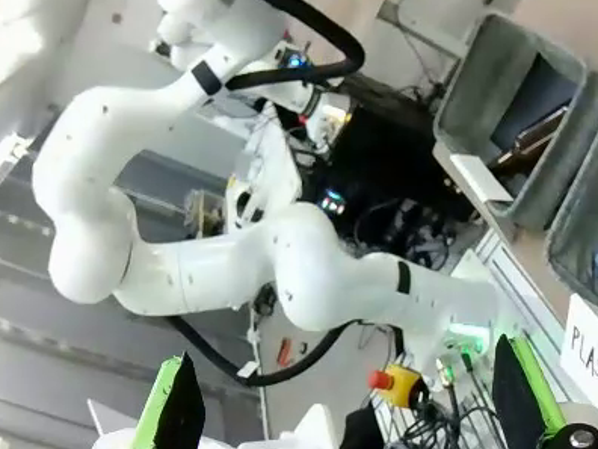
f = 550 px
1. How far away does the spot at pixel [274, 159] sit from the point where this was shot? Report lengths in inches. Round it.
89 inches
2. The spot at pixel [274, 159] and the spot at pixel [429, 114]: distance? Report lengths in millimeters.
662 millimeters
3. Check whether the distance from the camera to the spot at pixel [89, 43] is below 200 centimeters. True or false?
false
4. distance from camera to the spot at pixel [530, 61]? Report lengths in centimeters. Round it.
77 centimeters
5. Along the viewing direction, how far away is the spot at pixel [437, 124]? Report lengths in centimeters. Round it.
83 centimeters
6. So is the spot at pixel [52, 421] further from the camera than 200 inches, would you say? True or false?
false
